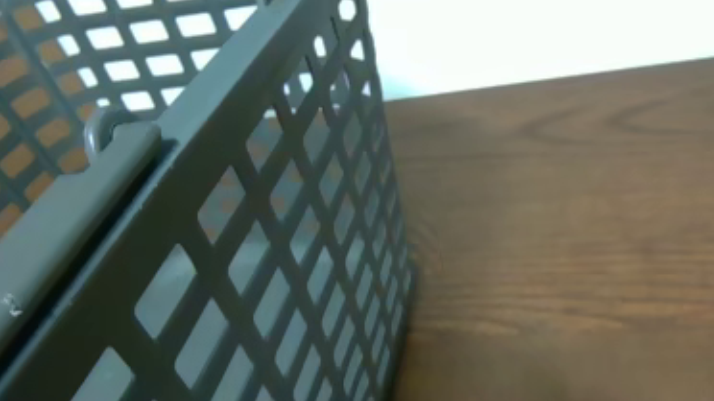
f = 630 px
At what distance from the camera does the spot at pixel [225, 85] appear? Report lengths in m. I'd estimate 0.174 meters.
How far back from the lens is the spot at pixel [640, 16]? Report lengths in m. Around 0.590 meters.
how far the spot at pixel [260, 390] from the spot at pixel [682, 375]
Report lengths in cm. Looks like 26.7 centimeters.
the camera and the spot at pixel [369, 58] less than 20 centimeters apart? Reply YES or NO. NO
